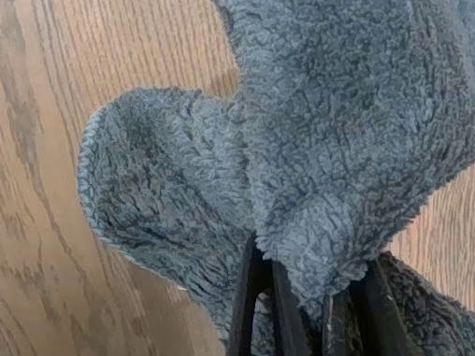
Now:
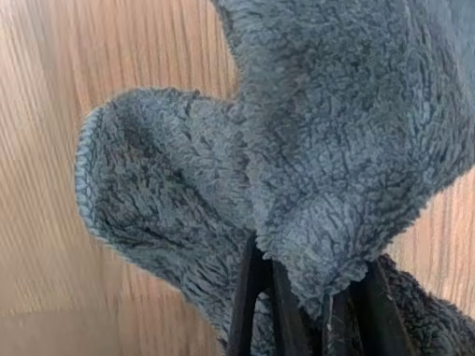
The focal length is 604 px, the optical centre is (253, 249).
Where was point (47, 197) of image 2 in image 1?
[202, 61]
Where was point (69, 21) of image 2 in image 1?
out of view
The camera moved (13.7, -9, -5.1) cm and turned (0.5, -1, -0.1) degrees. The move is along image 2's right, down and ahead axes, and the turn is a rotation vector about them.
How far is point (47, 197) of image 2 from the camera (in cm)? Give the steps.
Match in image 1: (202, 61)
Lens distortion: small
With the camera's turn undone = (202, 61) rotated by (-0.5, 1, 0.1) degrees = (213, 67)
Disparity in x = 213 − 47 = 166 px
Pixels from centre = 213 − 253 = -40 px
Depth = (focal length × move right − pixels from centre × move ahead) ÷ disparity = (604 × 13.7 − (-40) × (-5.1)) ÷ 166 = (8274.8 − 204) ÷ 166 = 8070.8 ÷ 166 = 48.6 cm
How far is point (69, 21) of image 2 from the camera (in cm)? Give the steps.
Match in image 1: out of view, so can't triangulate
Estimated depth ≈ 43.2 cm
